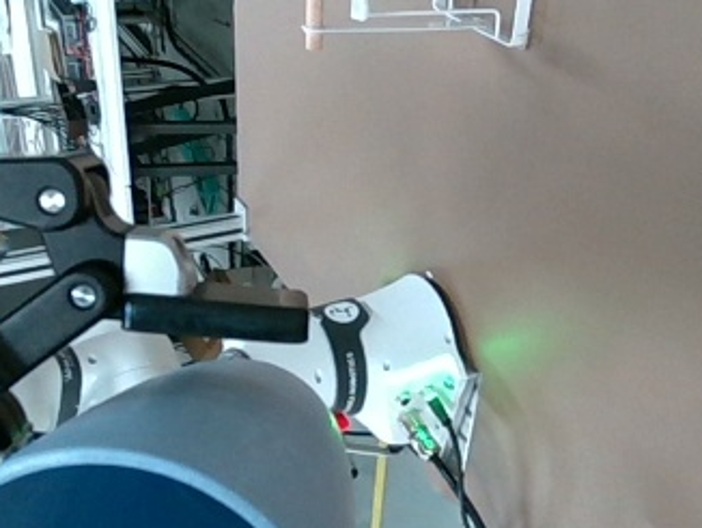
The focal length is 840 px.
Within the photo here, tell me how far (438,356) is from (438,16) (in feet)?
1.235

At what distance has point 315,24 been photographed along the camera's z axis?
0.773 meters

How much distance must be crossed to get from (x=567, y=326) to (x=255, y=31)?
0.870 m

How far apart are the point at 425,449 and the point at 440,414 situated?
5.5 cm

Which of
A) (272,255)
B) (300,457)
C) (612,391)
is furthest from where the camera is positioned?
(272,255)

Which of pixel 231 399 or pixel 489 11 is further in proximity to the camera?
pixel 489 11

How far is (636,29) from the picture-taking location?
64.0 centimetres

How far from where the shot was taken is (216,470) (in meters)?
0.138

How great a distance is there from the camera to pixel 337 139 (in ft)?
3.939

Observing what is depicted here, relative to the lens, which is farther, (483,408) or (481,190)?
(483,408)

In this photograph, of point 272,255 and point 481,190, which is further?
point 272,255

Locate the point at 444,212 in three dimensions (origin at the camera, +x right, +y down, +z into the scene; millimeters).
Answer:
(109, -59, 959)

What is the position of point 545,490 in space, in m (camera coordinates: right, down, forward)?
(0.207, 0.240, 0.865)

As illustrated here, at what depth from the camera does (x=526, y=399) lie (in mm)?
870

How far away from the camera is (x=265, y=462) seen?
0.150m

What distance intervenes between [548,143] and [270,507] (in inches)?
26.43

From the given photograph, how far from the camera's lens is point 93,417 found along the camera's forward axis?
0.524 feet

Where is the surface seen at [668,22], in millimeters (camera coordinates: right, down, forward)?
(235, -178, 610)

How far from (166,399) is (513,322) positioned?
73.1cm

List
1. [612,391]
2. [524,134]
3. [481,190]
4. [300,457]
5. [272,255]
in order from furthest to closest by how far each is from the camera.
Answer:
[272,255] → [481,190] → [524,134] → [612,391] → [300,457]

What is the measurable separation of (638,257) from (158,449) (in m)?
0.606

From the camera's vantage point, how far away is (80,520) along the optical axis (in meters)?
0.196

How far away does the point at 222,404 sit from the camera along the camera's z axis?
169 mm
